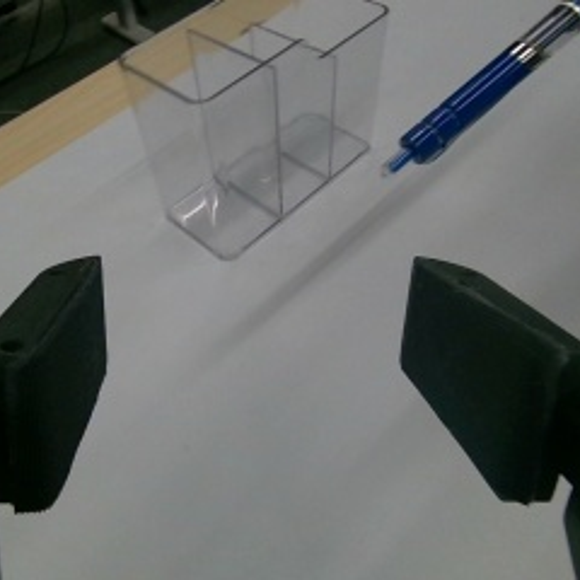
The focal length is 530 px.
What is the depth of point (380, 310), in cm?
26.1
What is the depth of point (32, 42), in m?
1.843
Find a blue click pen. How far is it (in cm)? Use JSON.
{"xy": [470, 102], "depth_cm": 16.8}
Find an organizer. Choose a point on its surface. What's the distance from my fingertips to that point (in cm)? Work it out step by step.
Where the fingertips would meet: pixel (267, 325), depth ≈ 11.4 cm
Organizer: pixel (252, 83), depth ≈ 22.4 cm
Forward = object depth − fingertip depth = 22.4 − 11.4 = 11.0 cm
Right of the fingertips ≈ 0.3 cm
Down from the fingertips ≈ -9.6 cm
Total distance = √(forward² + right² + down²) = √(11.0² + 0.3² + (-9.6)²) = 14.6 cm
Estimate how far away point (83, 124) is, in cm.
42.6
